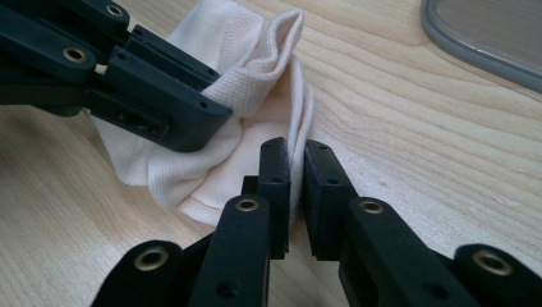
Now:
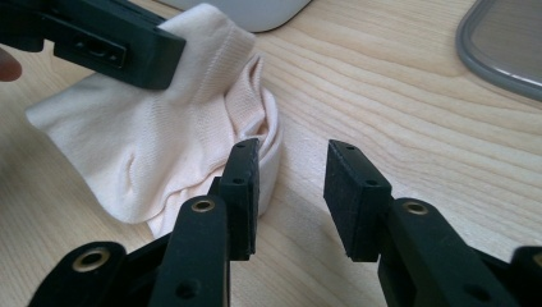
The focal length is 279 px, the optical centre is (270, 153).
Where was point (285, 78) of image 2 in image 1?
hidden
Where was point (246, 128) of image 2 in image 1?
hidden
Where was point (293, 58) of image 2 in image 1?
hidden
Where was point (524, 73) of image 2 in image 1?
[482, 45]
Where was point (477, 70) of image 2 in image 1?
[438, 41]
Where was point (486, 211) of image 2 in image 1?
[428, 179]
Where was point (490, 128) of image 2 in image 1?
[443, 98]
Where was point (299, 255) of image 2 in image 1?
hidden
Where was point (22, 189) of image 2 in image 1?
out of view
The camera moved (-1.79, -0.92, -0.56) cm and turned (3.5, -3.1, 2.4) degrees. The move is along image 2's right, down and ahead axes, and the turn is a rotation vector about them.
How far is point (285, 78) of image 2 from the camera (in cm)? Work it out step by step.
Same point in image 1: hidden, so can't triangulate
Depth ~ 16.8 cm
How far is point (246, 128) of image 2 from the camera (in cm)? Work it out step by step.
Same point in image 1: hidden, so can't triangulate
Depth ~ 12.1 cm
